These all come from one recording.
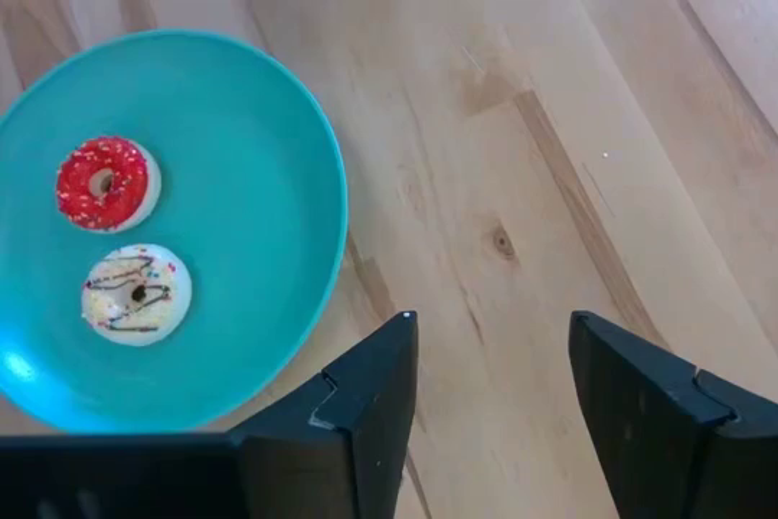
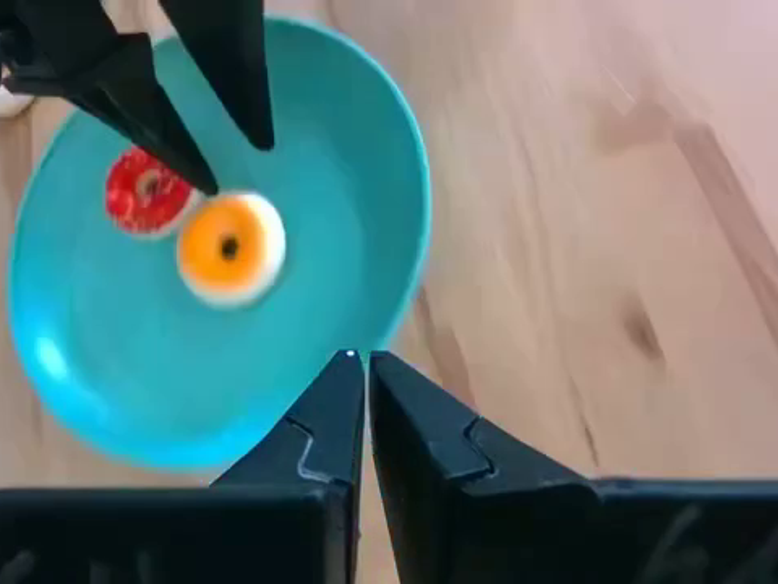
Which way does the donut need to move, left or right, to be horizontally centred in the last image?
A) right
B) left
A
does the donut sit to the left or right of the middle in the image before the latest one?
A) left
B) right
A
